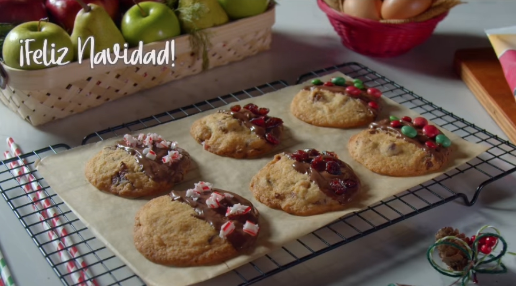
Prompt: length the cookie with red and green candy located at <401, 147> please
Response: 8.7 centimetres.

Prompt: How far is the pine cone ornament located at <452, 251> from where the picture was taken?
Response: 60.6 centimetres.

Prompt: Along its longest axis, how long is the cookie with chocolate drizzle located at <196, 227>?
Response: 9.0 centimetres.

